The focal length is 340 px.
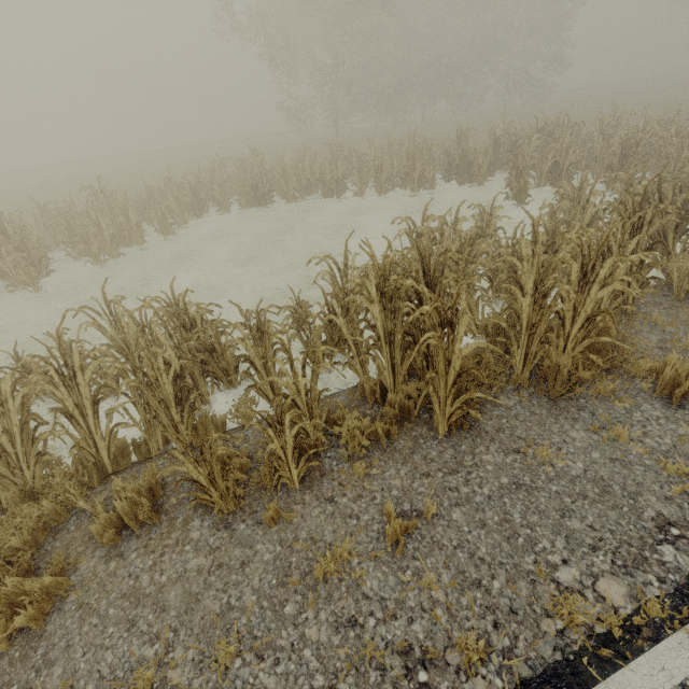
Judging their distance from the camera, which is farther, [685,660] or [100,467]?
[100,467]

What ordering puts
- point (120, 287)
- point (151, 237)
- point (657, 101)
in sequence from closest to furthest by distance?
point (120, 287) < point (151, 237) < point (657, 101)

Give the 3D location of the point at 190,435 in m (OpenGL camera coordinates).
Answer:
(-1.92, -1.13, -4.27)

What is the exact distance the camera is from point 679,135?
1089 cm

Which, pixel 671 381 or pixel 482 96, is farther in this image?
pixel 482 96

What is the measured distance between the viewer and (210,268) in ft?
36.7

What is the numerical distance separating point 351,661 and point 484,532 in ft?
4.72

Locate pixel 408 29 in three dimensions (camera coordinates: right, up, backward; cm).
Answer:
(475, 2337, -2556)

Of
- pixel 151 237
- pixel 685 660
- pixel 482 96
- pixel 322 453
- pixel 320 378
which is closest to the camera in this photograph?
pixel 685 660

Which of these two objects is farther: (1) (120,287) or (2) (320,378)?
(1) (120,287)

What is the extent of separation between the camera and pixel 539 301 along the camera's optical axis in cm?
375

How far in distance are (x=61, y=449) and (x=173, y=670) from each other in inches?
175

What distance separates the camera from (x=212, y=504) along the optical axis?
10.7 ft

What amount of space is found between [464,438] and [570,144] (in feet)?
41.5

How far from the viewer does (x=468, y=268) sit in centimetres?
569

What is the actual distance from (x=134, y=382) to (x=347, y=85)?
1072 inches

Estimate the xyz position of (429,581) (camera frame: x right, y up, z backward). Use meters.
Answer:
(0.67, -1.87, -2.71)

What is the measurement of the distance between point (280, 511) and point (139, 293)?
9.31 meters

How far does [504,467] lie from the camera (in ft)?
11.4

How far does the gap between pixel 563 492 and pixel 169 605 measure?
11.7 ft

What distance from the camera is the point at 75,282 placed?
1095cm

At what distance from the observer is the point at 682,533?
2803mm

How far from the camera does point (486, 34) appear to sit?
2798 centimetres
